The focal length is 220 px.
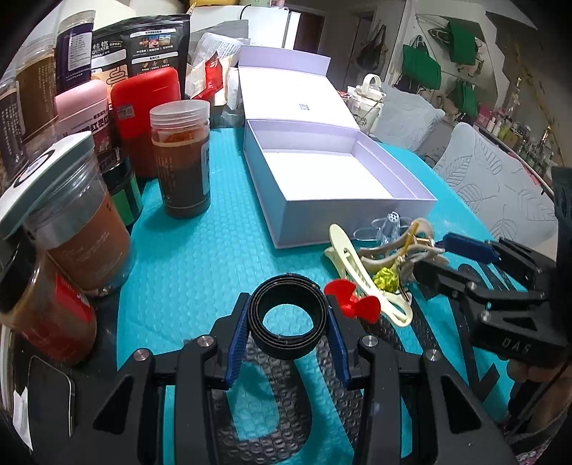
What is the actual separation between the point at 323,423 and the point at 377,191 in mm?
324

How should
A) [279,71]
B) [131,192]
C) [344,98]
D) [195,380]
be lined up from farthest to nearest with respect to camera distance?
[344,98]
[279,71]
[131,192]
[195,380]

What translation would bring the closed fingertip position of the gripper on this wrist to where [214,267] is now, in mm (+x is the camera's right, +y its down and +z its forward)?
(-62, -12, 58)

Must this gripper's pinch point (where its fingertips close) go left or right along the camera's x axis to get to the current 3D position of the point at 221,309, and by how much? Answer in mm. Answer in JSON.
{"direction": "left", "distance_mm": 50}

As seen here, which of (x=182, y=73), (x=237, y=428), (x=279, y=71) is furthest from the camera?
(x=279, y=71)

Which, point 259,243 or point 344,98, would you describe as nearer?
point 259,243

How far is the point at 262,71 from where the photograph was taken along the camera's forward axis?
0.377 m

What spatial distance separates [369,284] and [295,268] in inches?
2.74

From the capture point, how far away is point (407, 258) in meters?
0.182

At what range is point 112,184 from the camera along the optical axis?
0.162 m

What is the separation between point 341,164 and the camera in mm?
367

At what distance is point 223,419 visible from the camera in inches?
4.18

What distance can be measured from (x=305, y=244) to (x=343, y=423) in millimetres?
169

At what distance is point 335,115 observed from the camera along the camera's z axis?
14.39 inches

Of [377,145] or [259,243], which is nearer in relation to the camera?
[259,243]

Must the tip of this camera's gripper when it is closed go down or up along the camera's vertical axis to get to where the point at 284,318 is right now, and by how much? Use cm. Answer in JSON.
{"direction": "down", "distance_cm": 2.6}

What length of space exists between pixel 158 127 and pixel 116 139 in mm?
143

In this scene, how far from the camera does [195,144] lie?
0.172 metres

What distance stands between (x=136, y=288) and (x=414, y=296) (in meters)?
0.273

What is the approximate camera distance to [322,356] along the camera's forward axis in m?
0.151

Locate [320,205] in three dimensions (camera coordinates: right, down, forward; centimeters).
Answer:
(3.1, -3.3, 18.9)

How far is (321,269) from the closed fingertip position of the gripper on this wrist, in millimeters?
85

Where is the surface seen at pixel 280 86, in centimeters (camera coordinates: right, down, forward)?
(-1.0, -31.7, 36.4)

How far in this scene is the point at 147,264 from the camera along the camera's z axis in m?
0.178

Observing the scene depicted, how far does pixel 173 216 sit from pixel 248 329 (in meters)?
0.172

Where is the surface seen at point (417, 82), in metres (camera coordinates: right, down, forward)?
(1.171, -1.419, 1.287)

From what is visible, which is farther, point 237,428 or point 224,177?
point 224,177
